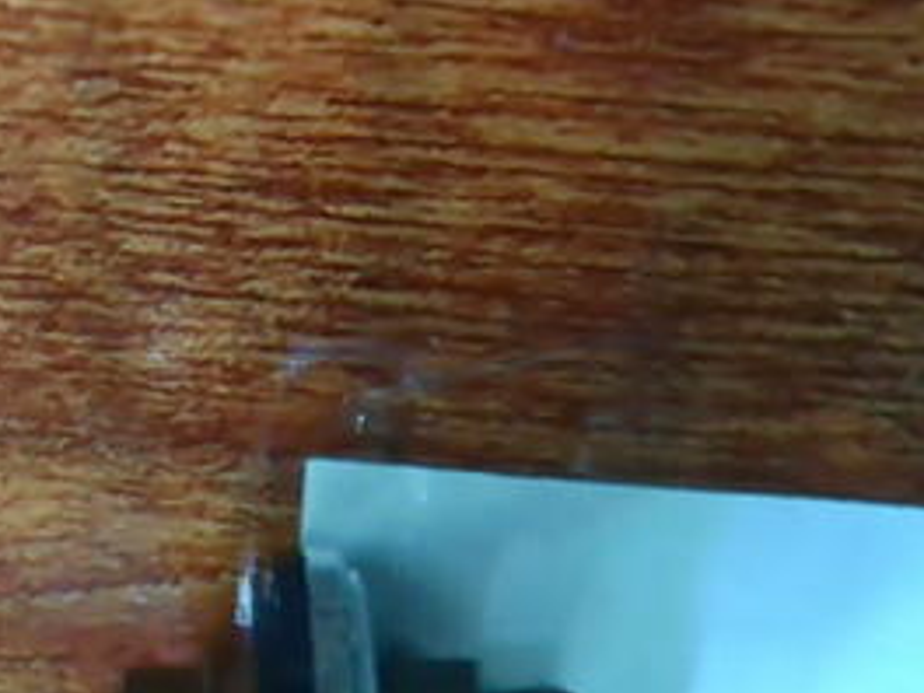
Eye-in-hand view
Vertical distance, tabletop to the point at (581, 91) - 0.0 cm
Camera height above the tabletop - 18.9 cm
